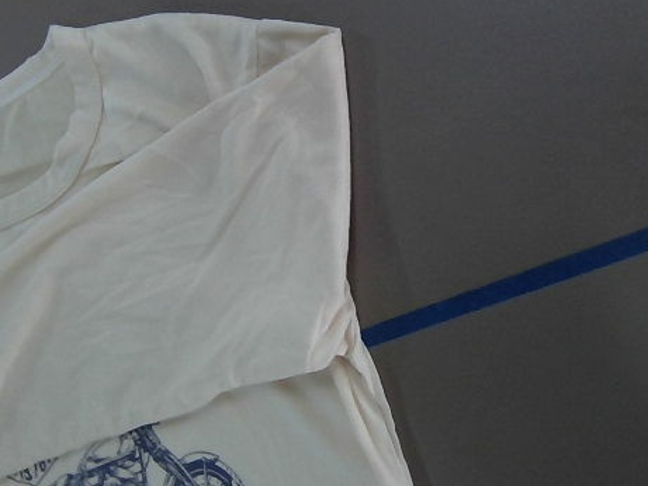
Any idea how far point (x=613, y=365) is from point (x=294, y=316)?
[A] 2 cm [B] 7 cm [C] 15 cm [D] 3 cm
[C] 15 cm
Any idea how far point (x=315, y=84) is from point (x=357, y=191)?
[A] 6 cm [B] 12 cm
[A] 6 cm
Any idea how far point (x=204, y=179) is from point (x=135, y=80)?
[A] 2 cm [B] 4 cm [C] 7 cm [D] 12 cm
[C] 7 cm
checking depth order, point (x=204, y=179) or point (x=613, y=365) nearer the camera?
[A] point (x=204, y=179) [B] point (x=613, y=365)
[B] point (x=613, y=365)
